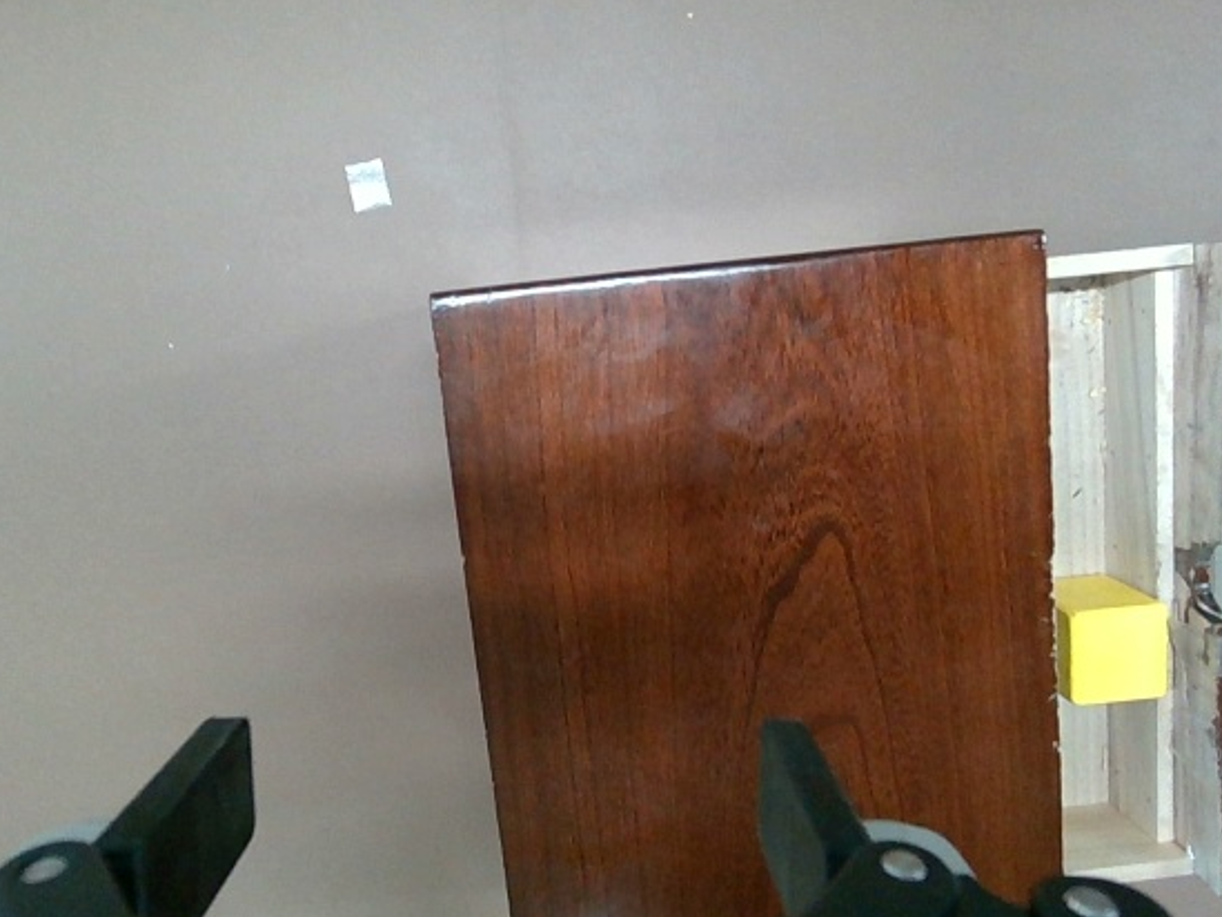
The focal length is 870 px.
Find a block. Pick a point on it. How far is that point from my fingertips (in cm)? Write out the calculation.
Where the fingertips would meet: pixel (507, 740), depth: about 16.4 cm
Block: pixel (1111, 622), depth: about 42.3 cm
Forward = object depth - fingertip depth = 42.3 - 16.4 = 25.9 cm
Right of the fingertips: about 28.2 cm
Down from the fingertips: about 4.0 cm
Straight-line distance = sqrt(forward^2 + right^2 + down^2) = sqrt(25.9^2 + 28.2^2 + 4.0^2) = 38.5 cm
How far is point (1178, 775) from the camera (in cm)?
44.2
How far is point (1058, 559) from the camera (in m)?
0.468
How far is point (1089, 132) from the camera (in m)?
0.552
